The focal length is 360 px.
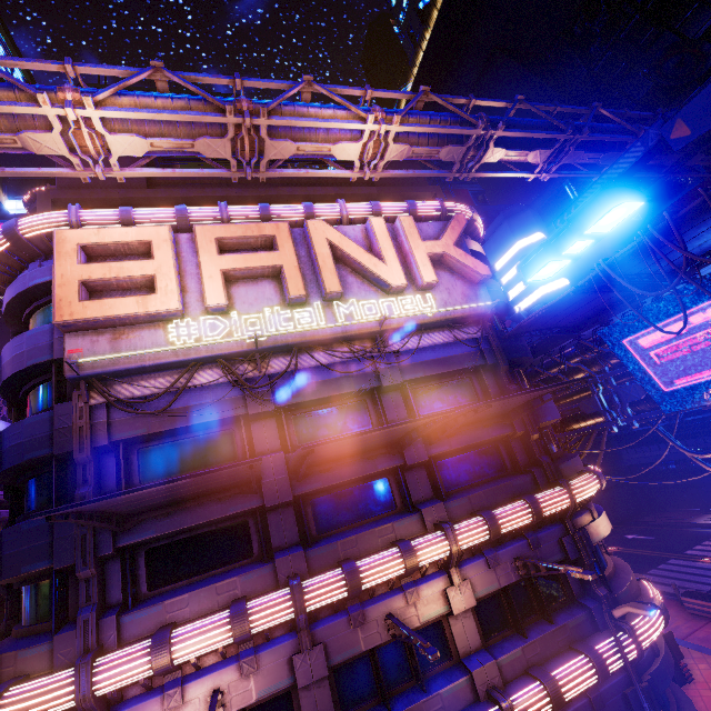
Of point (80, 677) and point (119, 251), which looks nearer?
point (80, 677)

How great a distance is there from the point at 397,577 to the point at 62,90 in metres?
17.9

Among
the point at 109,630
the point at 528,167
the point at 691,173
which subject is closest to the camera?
the point at 109,630

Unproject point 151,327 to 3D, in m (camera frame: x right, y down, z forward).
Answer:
(-6.55, -0.91, 11.42)

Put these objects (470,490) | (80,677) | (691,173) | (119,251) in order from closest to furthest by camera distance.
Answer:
(80,677)
(119,251)
(470,490)
(691,173)

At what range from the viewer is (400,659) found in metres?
11.1

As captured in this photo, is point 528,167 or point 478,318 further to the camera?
point 528,167

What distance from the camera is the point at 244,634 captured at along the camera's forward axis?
919 cm

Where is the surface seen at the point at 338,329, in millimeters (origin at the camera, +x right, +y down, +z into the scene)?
(-632, -958, 13047)

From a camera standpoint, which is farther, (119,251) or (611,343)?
(611,343)

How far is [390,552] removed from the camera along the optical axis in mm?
10875

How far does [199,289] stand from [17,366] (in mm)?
6182

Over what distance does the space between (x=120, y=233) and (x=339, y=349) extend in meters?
8.28

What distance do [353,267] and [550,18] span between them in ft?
243

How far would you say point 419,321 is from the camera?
1412cm

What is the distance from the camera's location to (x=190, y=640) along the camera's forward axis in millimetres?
8906

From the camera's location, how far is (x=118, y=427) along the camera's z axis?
1106cm

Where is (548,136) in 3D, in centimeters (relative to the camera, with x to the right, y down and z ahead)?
(885, -1008, 1633)

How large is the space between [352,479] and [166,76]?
49.0 feet

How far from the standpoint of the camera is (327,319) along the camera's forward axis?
1309 centimetres

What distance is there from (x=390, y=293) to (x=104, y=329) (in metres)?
9.81

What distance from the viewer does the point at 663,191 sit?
1683 inches

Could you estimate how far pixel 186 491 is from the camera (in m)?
9.66
